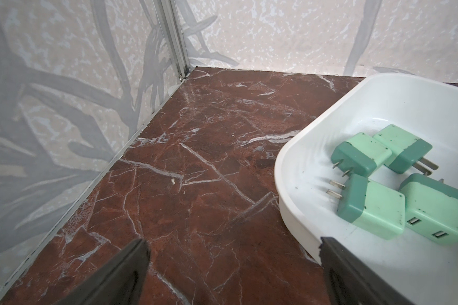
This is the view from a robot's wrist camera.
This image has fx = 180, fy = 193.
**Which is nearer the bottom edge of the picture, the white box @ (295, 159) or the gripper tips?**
The gripper tips are nearer the bottom of the picture than the white box @ (295, 159).

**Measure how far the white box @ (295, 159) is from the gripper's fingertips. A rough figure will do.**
That's about 12 centimeters.

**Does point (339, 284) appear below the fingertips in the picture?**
Yes.

